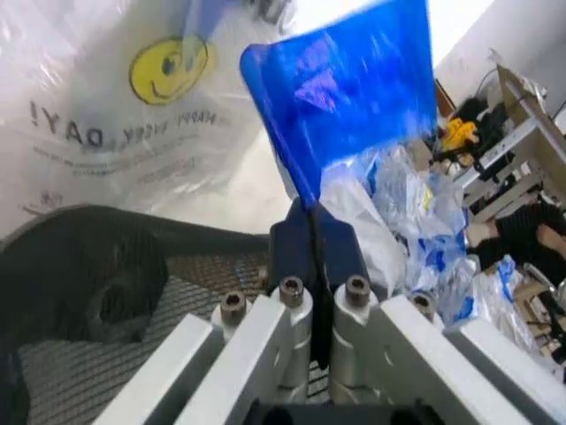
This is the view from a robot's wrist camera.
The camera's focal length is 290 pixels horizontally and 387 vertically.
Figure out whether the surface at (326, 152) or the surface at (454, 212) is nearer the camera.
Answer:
surface at (326, 152)
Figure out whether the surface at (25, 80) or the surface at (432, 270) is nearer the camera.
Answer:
surface at (25, 80)
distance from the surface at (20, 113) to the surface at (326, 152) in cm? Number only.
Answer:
23.2
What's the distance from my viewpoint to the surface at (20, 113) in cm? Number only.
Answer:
21.3
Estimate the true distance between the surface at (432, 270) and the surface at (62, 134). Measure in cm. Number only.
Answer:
94.0
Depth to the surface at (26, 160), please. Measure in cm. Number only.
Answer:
22.9
